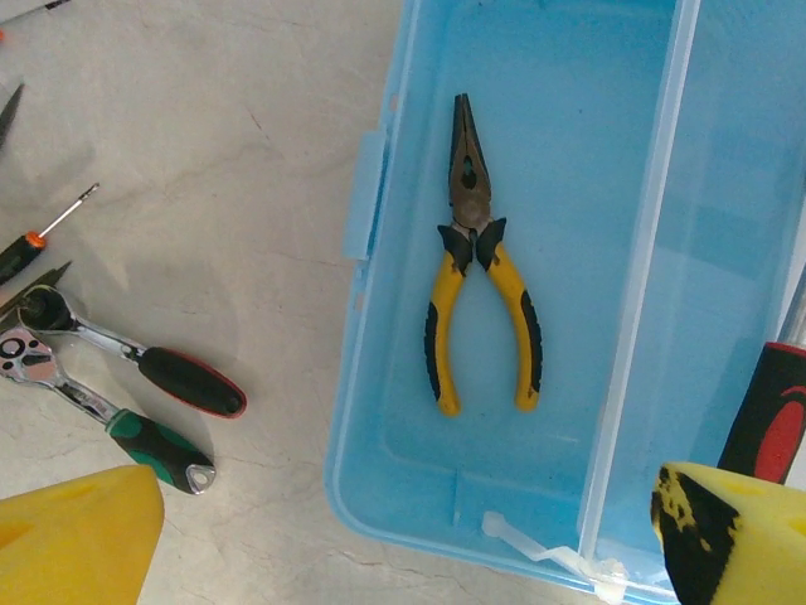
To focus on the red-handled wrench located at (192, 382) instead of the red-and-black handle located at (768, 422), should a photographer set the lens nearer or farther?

Farther

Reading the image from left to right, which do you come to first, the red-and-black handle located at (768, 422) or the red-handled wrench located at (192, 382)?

The red-handled wrench

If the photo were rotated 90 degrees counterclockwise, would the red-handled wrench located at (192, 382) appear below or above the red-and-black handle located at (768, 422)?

Below

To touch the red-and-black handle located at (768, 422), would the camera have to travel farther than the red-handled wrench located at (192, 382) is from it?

No

